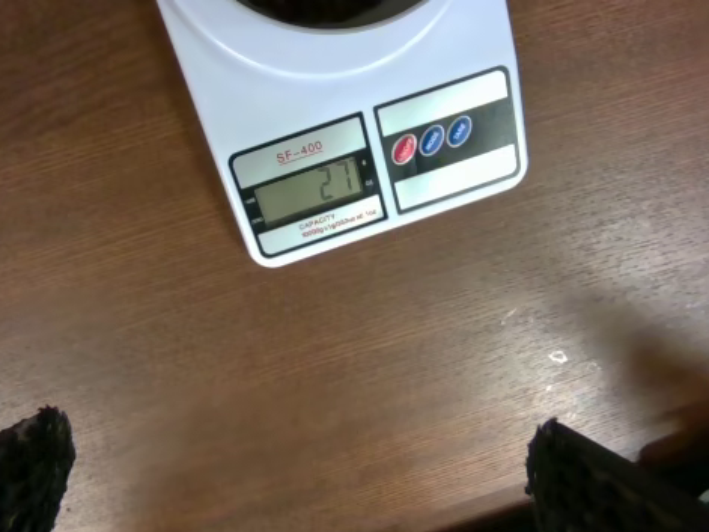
Operator: How far away from the fingertips is the display?
a: 9.6cm
b: 3.2cm
c: 16.7cm
d: 5.5cm
Robot: c
Operator: Is it an upward or downward move in the gripper's image to point at the white scale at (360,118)?
a: up
b: down
Robot: a
Operator: Find the left/right offset of the white scale relative to the tips of the gripper.
a: left: 2.5cm
b: right: 2.5cm
Robot: b
Operator: What forward distance along the gripper's axis separates the fingertips from the white scale?
a: 17.2cm
b: 25.9cm
Robot: a
